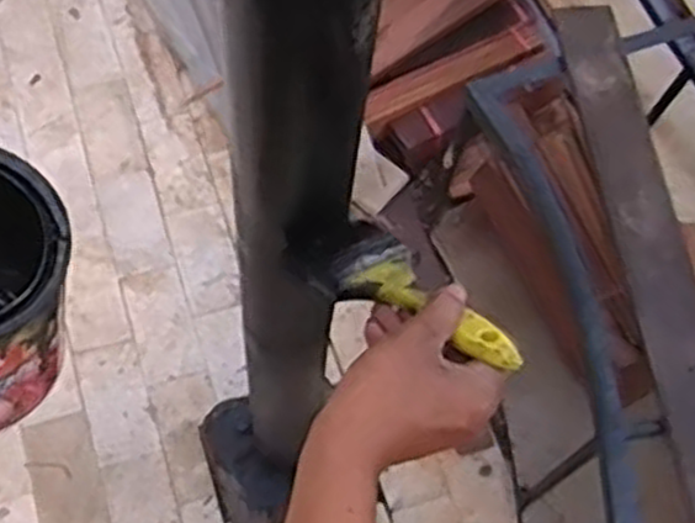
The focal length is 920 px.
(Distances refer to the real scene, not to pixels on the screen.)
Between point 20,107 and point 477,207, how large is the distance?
88.0 centimetres

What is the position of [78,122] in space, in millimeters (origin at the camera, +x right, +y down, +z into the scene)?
(-508, -260, 1732)

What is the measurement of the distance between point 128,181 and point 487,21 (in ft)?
2.52

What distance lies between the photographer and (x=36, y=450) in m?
1.46

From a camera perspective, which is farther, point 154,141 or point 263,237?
point 154,141

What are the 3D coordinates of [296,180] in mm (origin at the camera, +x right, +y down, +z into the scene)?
(-35, -54, 619)

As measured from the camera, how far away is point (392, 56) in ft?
5.64

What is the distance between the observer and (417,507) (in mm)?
1479

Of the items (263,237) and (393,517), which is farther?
(393,517)

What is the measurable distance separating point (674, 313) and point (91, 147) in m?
1.07

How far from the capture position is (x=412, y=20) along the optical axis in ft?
5.71

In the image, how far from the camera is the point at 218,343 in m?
1.57

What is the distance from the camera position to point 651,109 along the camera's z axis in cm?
164.0

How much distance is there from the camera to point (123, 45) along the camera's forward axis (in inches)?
72.03

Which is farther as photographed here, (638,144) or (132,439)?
(132,439)

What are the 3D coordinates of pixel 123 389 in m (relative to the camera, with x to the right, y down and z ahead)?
(-0.375, 0.213, 1.517)

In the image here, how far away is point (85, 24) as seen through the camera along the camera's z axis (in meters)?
1.84

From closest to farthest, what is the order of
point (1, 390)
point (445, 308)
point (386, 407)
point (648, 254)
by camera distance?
point (1, 390) → point (386, 407) → point (445, 308) → point (648, 254)

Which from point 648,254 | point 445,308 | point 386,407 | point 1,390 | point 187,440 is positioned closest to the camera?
point 1,390

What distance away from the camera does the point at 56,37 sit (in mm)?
1816

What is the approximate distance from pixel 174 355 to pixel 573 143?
0.83 metres

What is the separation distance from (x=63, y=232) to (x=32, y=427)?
1.13 meters

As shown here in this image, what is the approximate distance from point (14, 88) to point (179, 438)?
0.77 meters
